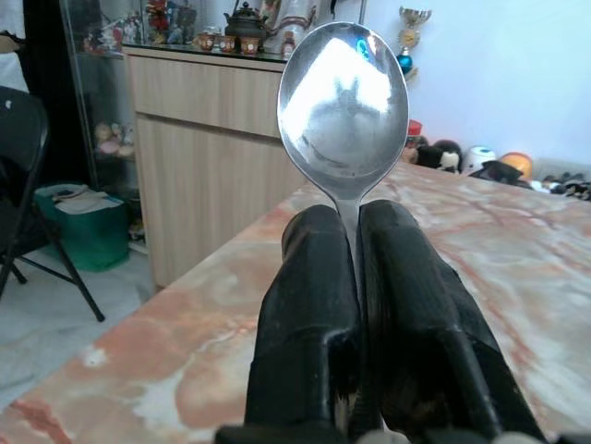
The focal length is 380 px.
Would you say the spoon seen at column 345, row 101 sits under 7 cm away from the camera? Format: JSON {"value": false}
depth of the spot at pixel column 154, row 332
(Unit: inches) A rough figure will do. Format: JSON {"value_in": 12}
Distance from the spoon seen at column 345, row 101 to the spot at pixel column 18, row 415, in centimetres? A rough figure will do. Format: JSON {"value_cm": 27}
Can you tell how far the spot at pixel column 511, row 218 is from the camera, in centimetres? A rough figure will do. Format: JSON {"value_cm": 57}
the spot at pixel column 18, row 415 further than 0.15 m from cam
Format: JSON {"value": true}
